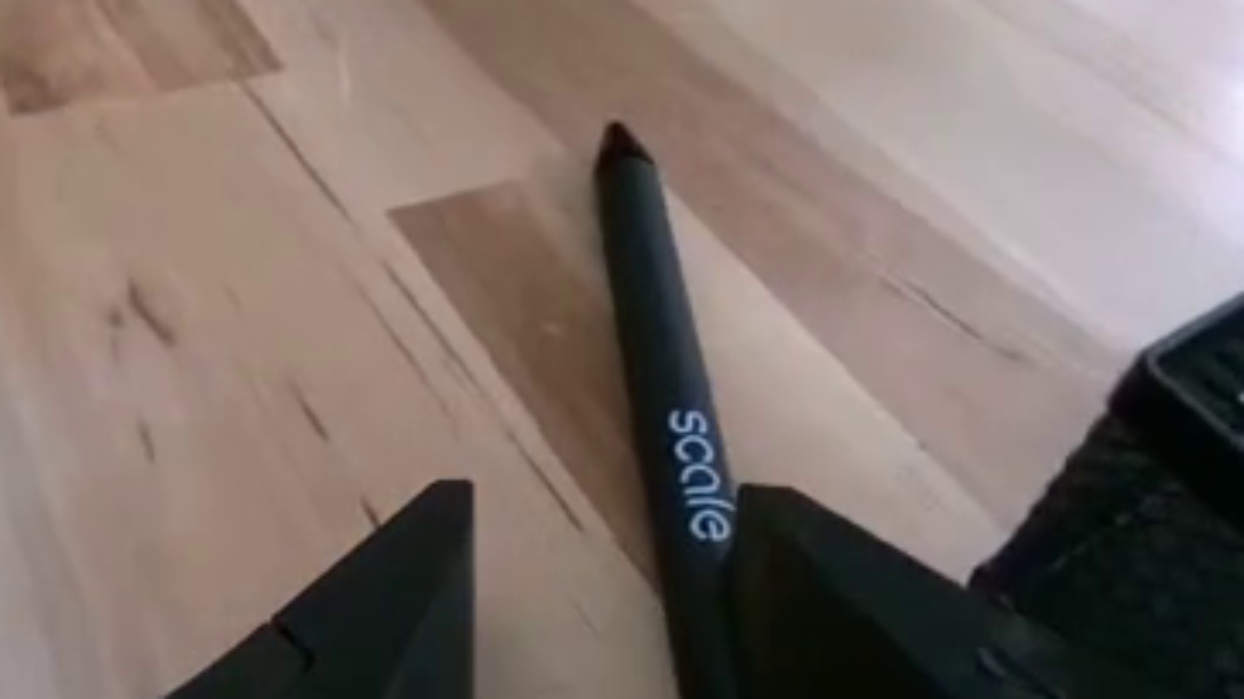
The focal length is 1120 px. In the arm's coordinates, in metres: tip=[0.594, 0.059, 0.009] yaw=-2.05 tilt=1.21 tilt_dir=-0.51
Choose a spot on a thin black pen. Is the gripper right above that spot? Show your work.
Thin black pen: pixel (669, 454)
Going straight down, the gripper lands at: (597, 602)
Gap right in the picture ≈ 0.009 m
Gap up in the picture ≈ 0.018 m
Picture right, in the arm's axes = (cos(yaw), sin(yaw)) = (cos(-2.05), sin(-2.05)) = (-0.461, -0.887)
Picture up, in the arm's axes = (-sin(yaw), cos(yaw)) = (0.887, -0.461)
Move = gap right × picture right + gap up × picture up = 0.009 × (-0.461, -0.887) + 0.018 × (0.887, -0.461) = (0.012, -0.016) m
New position = tip + move = (0.594, 0.059) + (0.012, -0.016) = (0.606, 0.043) m
Length of the move = √(0.012² + (-0.016)²) = 0.02000 m
Lined up (within 0.02 m)? 0.02000 ≥ 0.02, so no
